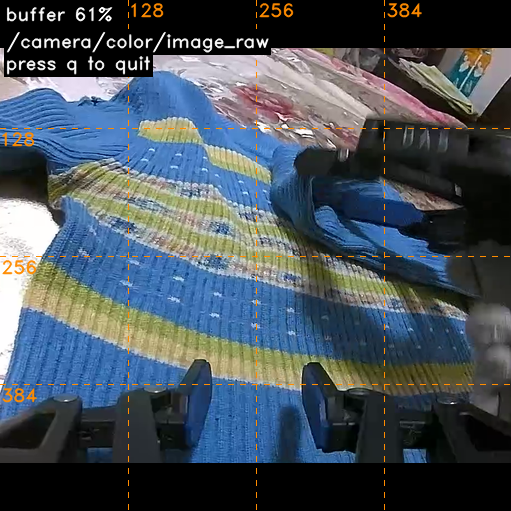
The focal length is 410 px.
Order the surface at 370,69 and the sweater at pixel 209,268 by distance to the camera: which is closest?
sweater at pixel 209,268
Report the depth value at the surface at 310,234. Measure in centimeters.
26.0
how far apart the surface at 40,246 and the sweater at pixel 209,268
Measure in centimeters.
8.6
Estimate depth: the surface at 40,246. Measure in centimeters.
17.0
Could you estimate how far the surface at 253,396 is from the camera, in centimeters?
16.8
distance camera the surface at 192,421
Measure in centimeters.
10.3
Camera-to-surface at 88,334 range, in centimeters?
15.3
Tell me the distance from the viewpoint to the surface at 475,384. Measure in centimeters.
17.3
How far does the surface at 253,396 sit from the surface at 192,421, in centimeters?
6.9
